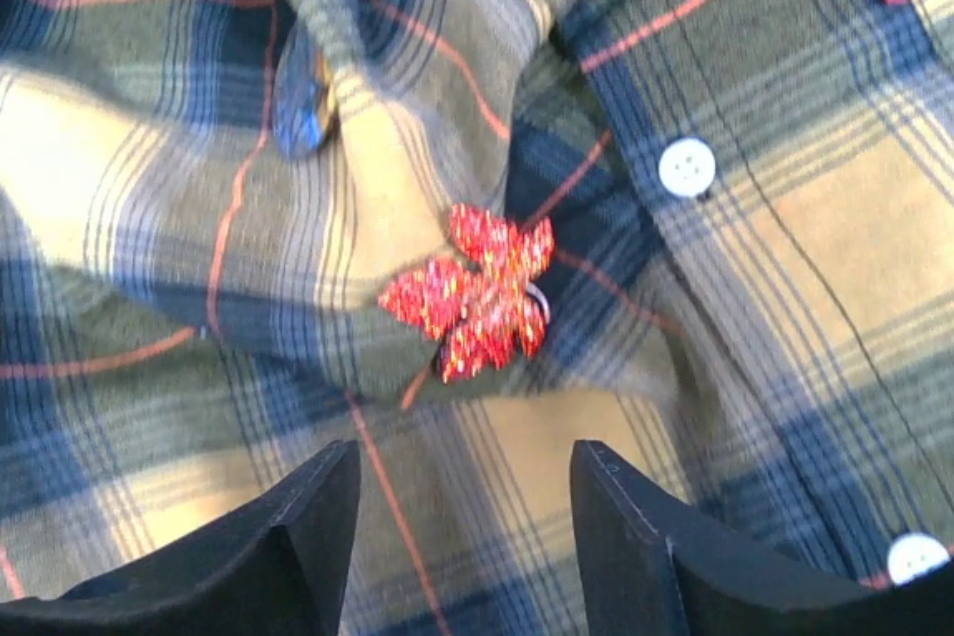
### If this photo were flipped top-to-bottom, would the white snap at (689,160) appear to the right or left of the red glittery brooch?
right

### If a sideways scanning beam hits the white snap after the red glittery brooch, is it travelling toward the right or left?
right

